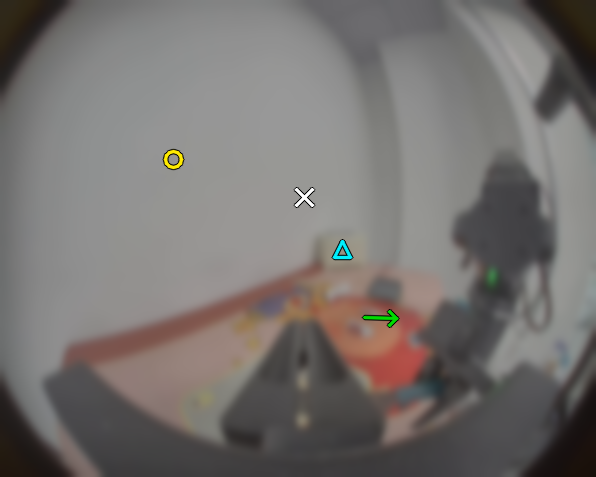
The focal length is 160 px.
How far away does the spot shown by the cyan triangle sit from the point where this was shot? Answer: 0.750 metres.
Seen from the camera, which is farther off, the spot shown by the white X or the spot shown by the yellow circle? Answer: The spot shown by the white X.
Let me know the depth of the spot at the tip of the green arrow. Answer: 0.359 metres.
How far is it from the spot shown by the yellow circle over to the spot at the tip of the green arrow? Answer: 0.722 metres.
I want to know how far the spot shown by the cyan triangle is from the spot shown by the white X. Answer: 0.301 metres.
